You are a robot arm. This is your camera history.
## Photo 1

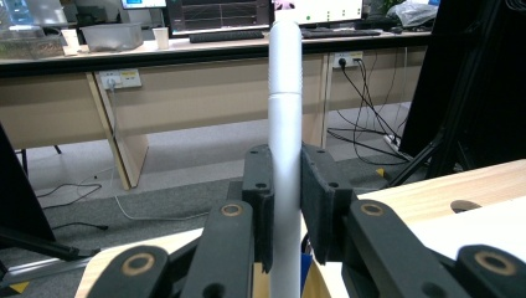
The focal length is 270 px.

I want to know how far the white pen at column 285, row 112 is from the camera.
approximately 10.4 centimeters
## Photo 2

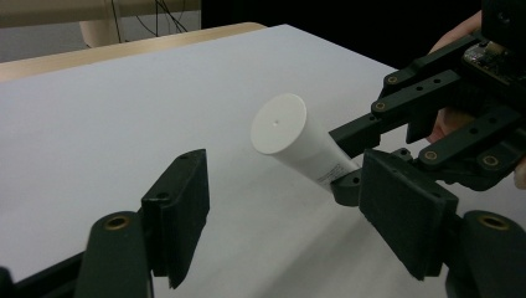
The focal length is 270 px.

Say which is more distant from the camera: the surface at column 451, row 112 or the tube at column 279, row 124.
the surface at column 451, row 112
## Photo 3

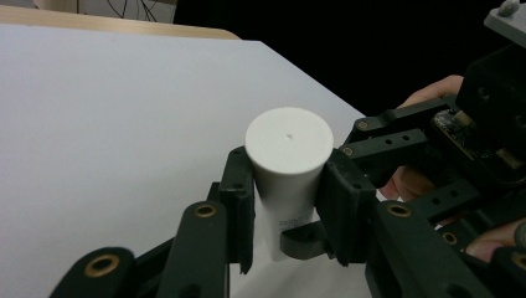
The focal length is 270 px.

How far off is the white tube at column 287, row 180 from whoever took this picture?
approximately 8.4 centimeters
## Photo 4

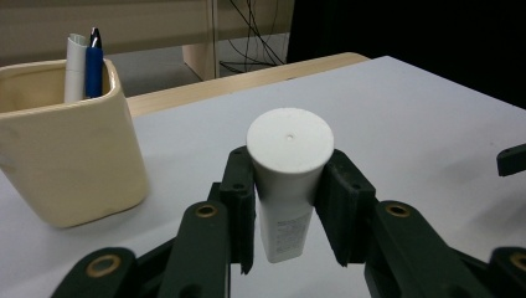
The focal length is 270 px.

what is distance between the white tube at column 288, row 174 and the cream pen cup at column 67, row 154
approximately 16.8 centimeters
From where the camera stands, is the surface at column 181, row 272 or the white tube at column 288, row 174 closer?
the surface at column 181, row 272
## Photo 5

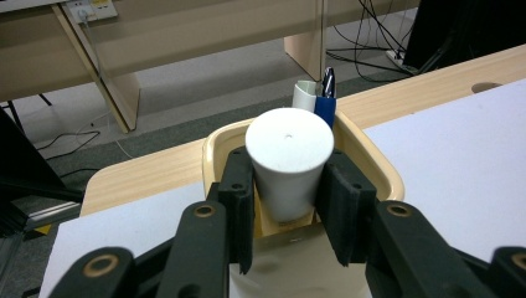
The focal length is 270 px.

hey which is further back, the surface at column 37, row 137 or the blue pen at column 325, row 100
the surface at column 37, row 137
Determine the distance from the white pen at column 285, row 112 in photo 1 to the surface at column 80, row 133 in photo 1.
approximately 170.5 centimeters
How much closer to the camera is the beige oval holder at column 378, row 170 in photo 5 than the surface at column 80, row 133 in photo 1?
135.1 centimeters
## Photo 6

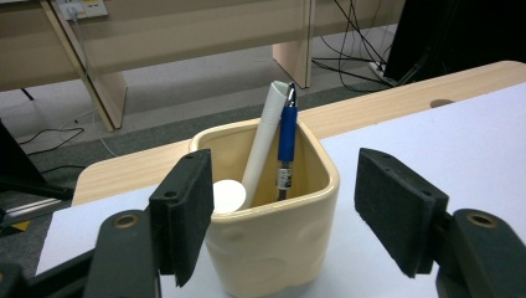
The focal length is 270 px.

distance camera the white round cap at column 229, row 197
approximately 16.5 centimeters
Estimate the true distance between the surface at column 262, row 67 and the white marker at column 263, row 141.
approximately 206.4 centimeters
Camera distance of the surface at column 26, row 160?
approximately 108.0 centimeters
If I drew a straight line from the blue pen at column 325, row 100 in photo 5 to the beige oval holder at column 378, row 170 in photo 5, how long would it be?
approximately 4.7 centimeters
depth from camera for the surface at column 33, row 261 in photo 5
approximately 106.6 centimeters
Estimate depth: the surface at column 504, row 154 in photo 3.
approximately 12.8 centimeters
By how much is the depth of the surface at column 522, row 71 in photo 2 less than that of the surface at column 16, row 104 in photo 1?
121.1 centimeters
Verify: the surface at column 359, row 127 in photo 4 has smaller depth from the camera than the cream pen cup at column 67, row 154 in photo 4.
no
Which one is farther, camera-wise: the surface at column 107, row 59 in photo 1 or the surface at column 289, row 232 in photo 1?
the surface at column 107, row 59 in photo 1
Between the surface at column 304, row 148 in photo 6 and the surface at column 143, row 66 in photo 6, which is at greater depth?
the surface at column 143, row 66 in photo 6
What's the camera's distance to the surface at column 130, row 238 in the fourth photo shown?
approximately 22.0 centimeters
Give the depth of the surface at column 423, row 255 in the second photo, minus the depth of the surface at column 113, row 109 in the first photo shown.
-137.8 centimeters
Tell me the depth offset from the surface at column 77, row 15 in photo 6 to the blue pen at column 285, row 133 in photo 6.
approximately -103.8 centimeters
